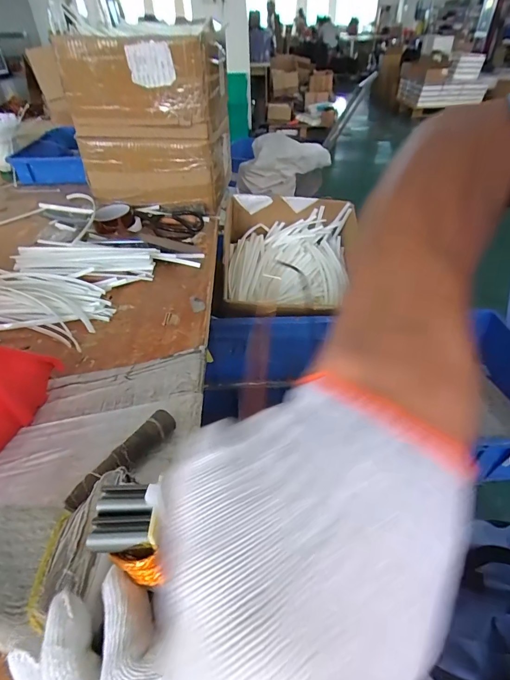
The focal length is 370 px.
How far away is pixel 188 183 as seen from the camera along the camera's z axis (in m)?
0.961

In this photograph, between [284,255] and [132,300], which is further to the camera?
[284,255]

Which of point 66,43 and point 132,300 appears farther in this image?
point 66,43

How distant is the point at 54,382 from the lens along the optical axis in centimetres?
50.5

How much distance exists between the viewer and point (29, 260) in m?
0.725

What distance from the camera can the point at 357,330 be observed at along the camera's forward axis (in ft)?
0.498

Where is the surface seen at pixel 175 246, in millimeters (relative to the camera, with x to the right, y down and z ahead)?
(-166, -195, 774)

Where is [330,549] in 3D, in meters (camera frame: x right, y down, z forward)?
(0.021, 0.058, 0.102)

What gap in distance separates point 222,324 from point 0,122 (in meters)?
1.117

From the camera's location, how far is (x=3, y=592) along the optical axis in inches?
8.55

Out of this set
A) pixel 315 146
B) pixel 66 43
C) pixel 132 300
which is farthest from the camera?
pixel 315 146

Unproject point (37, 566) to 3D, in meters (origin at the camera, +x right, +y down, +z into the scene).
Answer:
(-0.134, 0.139, 0.227)

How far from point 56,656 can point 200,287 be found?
58.4cm

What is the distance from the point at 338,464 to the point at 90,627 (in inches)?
6.36

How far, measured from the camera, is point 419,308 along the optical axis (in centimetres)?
15.0

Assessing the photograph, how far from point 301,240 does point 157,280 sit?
46.2 centimetres

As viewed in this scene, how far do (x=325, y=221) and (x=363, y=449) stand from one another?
97.7 cm

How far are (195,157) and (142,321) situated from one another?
523mm

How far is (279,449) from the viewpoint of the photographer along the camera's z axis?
123 mm

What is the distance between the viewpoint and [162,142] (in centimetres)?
92.5

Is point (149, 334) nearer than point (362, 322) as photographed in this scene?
No

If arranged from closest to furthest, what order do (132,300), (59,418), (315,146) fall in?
(59,418), (132,300), (315,146)

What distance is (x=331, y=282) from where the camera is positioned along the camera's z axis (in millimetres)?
946
